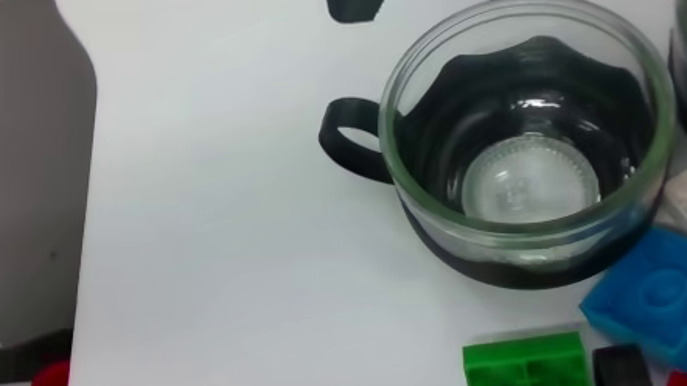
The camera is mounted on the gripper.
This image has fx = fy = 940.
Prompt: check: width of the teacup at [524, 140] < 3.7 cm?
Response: No.

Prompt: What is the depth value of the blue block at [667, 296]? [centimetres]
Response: It's 25.6 cm away.

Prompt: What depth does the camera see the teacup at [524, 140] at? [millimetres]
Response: Roughly 300 mm from the viewpoint.

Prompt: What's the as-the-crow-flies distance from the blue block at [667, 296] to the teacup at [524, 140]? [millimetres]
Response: Roughly 68 mm.

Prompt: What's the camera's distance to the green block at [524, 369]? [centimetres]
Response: 25.5 cm, roughly.

